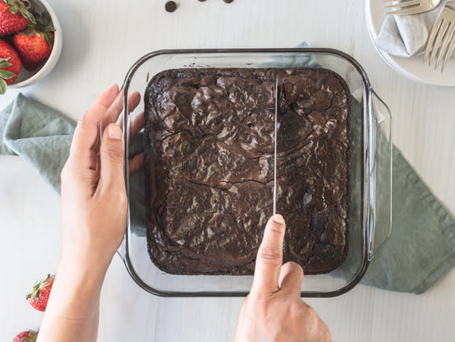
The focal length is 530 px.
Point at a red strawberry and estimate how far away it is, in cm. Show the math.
Position in the image: (35, 41)
Endpoints: (25, 67), (47, 13)
Span in the image = √((47 − 25)² + (67 − 13)²) = 58 px
True span ≈ 5.4 cm
Distance = focal length × true span ÷ span in the image = 530 × 5.4 ÷ 58 = 49.3 cm
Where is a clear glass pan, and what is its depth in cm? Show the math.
Position in the image: (362, 177)
Endpoints: (130, 204), (391, 148)
Span in the image = √((391 − 130)² + (204 − 148)²) = 267 px
True span ≈ 24.2 cm
Distance = focal length × true span ÷ span in the image = 530 × 24.2 ÷ 267 = 48.0 cm
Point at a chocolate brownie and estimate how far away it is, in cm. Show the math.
Position in the image: (240, 167)
Endpoints: (146, 205), (347, 127)
Span in the image = √((347 − 146)² + (205 − 127)²) = 216 px
True span ≈ 18.8 cm
Distance = focal length × true span ÷ span in the image = 530 × 18.8 ÷ 216 = 46.1 cm
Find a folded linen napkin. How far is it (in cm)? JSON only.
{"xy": [388, 269], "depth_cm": 49.3}
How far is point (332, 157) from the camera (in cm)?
45.9
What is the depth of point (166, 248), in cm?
46.5
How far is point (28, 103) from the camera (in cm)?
50.3
